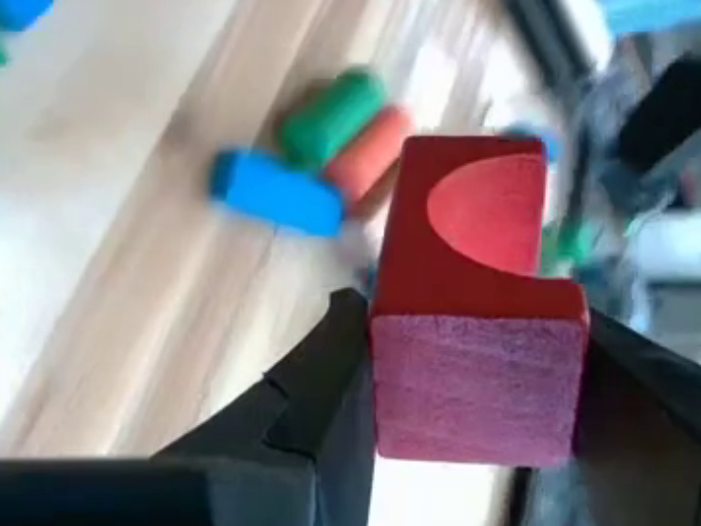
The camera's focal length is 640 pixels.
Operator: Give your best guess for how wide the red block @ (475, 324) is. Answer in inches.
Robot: 1.1 inches
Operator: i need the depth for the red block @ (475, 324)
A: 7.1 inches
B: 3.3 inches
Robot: B
